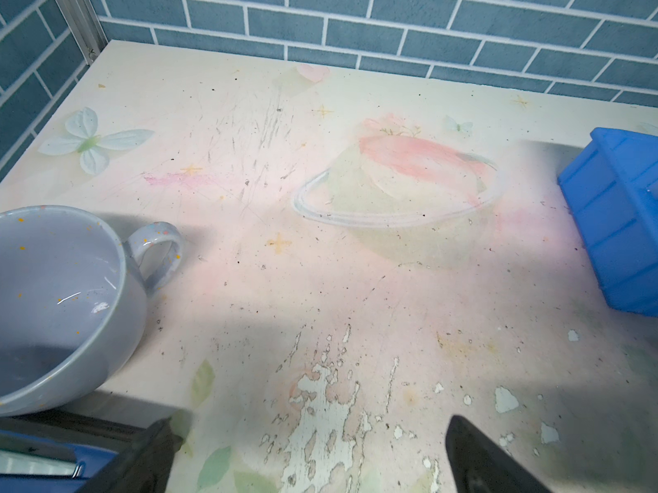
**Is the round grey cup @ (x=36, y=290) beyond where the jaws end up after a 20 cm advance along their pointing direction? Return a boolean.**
False

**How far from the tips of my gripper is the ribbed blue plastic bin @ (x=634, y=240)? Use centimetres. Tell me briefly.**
34.4 cm, roughly.

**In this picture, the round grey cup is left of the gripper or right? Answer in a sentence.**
For the round grey cup, it's left.

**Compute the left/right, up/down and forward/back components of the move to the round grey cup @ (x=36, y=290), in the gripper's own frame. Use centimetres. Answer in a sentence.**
It's 19.8 cm to the left, 2.0 cm down and 11.2 cm forward in the gripper's frame.

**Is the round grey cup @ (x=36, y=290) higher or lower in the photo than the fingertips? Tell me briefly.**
The round grey cup @ (x=36, y=290) is higher in the photo.

